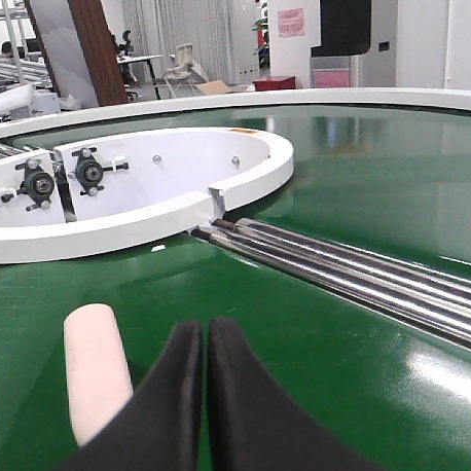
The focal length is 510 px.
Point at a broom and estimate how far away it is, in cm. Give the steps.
Position in the image: (98, 371)
Opposite edges: (66, 376), (129, 370)
Size in pixels = sqrt((129 - 66)^2 + (376 - 370)^2) = 63 px
Physical size: about 4.2 cm
Depth = focal length * physical size / size in pixels = 510 * 4.2 / 63 = 34.0 cm
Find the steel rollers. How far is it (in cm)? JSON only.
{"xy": [365, 274], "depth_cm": 51.5}
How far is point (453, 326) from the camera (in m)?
0.42
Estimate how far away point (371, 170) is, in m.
0.84
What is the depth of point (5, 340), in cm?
47.2
